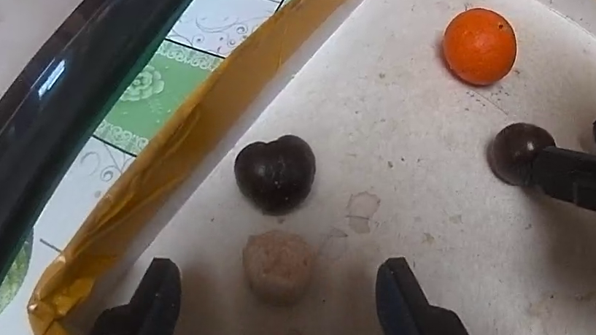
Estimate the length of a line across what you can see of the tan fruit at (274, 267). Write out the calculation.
Physical size ≈ 2.2 cm
Edges: (242, 267), (316, 267)
Size in the image = 316 − 242 = 74 px
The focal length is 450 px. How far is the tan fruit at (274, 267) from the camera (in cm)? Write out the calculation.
Depth = focal length × physical size / size in the image = 450 × 2.2 / 74 = 13.4 cm
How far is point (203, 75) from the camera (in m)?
0.19
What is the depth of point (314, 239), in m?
0.15
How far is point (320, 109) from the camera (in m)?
0.18
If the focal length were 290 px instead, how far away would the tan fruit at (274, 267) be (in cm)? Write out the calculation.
Depth = focal length × physical size / size in the image = 290 × 2.2 / 74 = 8.6 cm
